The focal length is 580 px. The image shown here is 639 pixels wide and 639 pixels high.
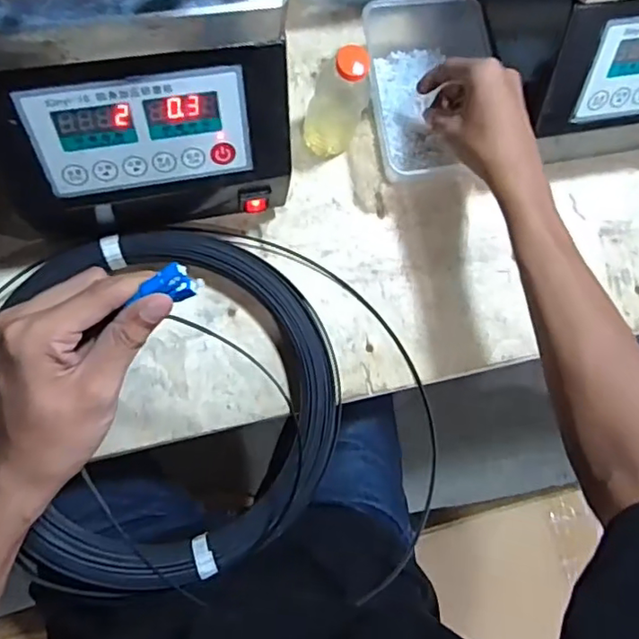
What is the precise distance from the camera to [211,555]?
1.651 ft

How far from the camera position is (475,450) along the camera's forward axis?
53.45 inches

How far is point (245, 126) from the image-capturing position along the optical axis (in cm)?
44.4

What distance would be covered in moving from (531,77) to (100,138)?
400mm

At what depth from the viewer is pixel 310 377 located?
21.34 inches

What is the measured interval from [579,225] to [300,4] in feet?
1.23

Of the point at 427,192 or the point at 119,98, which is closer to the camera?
the point at 119,98

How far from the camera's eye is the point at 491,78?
474 mm

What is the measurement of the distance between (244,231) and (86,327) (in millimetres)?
297

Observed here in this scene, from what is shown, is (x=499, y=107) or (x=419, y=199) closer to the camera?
(x=499, y=107)

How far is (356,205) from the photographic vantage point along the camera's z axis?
604 millimetres

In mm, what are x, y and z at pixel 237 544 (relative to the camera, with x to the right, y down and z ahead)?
(-72, 196, 506)

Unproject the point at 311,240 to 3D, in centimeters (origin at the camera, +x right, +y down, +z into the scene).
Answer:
(-0.8, -8.0, 59.2)

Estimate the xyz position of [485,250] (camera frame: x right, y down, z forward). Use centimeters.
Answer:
(17.4, -7.2, 61.0)

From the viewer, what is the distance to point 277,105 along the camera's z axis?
0.44 m

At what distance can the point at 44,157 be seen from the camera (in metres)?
0.42

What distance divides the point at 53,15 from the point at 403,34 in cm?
38.7

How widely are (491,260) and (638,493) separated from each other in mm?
294

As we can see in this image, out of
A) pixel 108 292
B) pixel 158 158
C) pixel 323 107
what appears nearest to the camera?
pixel 108 292

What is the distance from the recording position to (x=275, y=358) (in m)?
0.57

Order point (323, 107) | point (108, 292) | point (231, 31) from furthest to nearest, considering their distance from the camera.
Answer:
point (323, 107) > point (231, 31) > point (108, 292)

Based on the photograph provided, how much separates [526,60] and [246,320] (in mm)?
370

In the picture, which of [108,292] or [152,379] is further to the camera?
[152,379]
